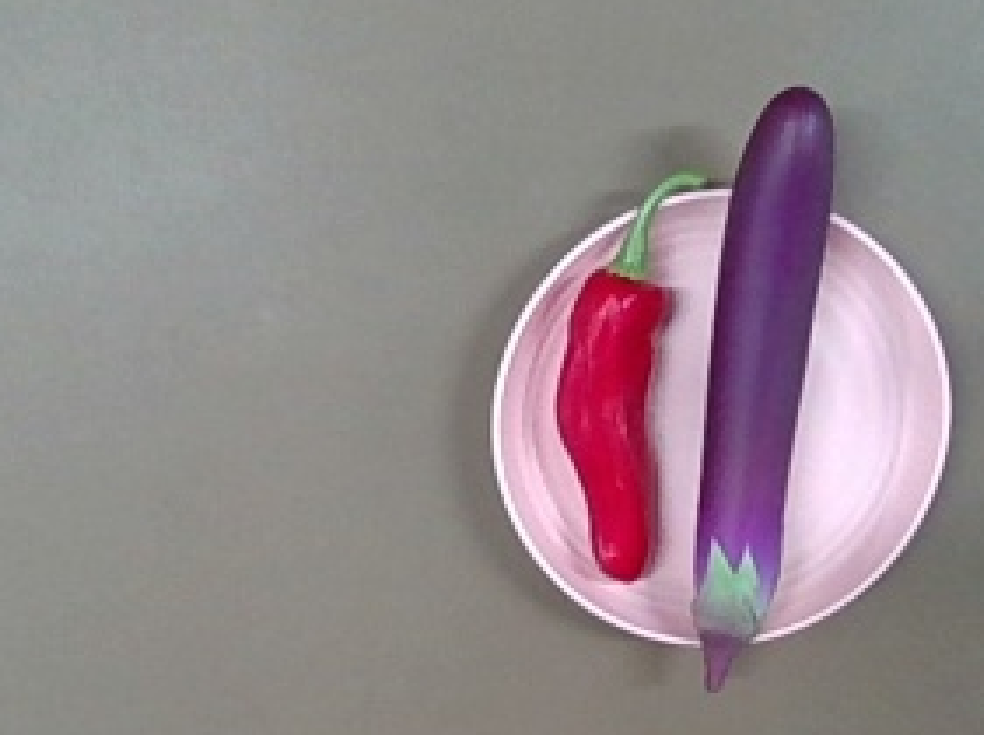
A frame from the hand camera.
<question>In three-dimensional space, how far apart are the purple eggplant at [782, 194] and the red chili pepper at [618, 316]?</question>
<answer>About 79 mm, straight-line.</answer>
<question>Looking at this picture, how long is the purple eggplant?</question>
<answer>254 mm or so.</answer>
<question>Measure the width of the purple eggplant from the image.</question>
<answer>I'd estimate 37 mm.</answer>
